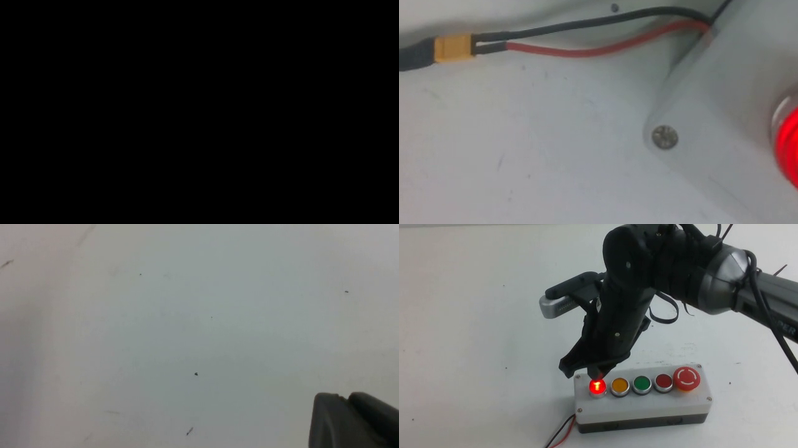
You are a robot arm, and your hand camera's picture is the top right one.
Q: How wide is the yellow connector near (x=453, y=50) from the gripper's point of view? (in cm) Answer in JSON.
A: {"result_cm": 1.5}
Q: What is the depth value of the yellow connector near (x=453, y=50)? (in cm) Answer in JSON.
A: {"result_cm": 23.8}
